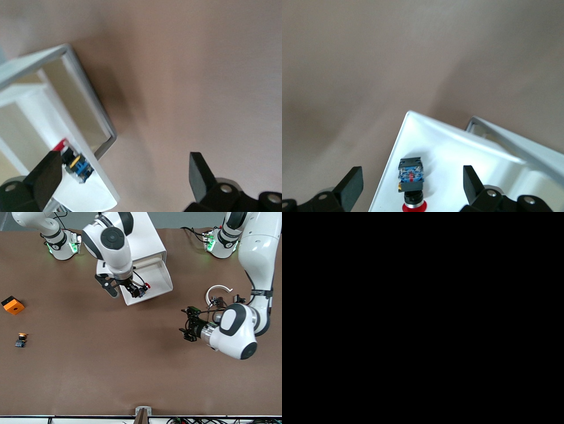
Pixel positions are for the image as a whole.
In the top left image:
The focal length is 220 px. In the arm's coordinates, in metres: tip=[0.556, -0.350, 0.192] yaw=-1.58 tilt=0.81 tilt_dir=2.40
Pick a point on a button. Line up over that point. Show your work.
Button: pixel (73, 161)
Spot straight below the gripper: (213, 53)
Offset right in the image: about -0.149 m
Offset up in the image: about -0.177 m
Image right, in the arm's axes = (cos(yaw), sin(yaw)) = (cos(-1.58), sin(-1.58)) = (-0.009, -1.000)
Image up, in the arm's axes = (-sin(yaw), cos(yaw)) = (1.000, -0.009)
Move = offset right * image right + offset up * image up = -0.149 * (-0.009, -1.000) + (-0.177) * (1.000, -0.009) = (-0.176, 0.151) m
Goal = tip + move = (0.556, -0.350) + (-0.176, 0.151) = (0.380, -0.199) m
Distance to move = sqrt((-0.176)^2 + 0.151^2) = 0.232 m
Lined up to begin with (within 0.02 m)? 0.232 >= 0.02, so no
